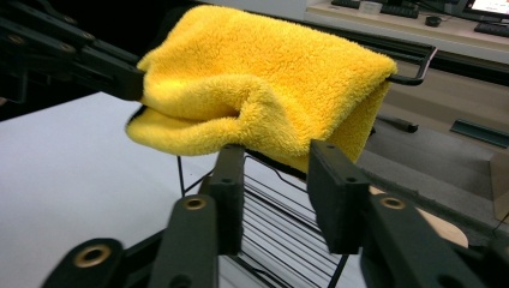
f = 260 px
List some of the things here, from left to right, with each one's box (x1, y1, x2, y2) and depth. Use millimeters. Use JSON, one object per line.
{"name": "black computer mouse", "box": [425, 16, 442, 28], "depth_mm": 1109}
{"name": "black keyboard", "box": [474, 23, 509, 37], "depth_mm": 1091}

